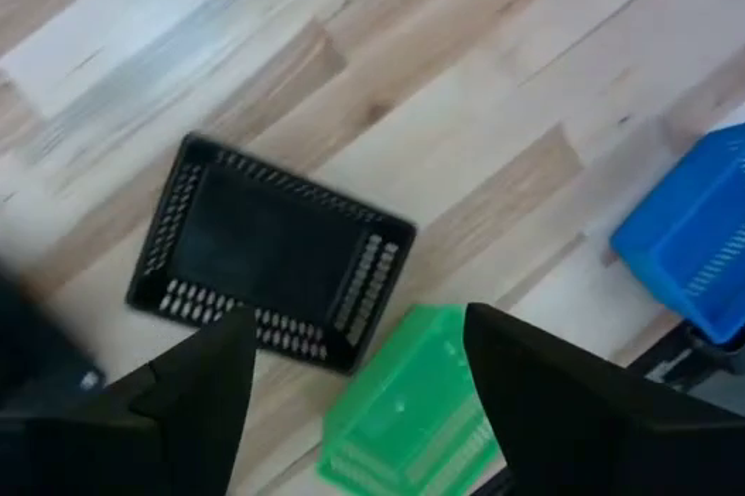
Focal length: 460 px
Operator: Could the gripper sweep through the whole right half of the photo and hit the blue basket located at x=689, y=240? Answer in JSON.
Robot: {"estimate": "yes"}
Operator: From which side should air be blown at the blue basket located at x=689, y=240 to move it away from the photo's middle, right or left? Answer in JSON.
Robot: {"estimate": "left"}
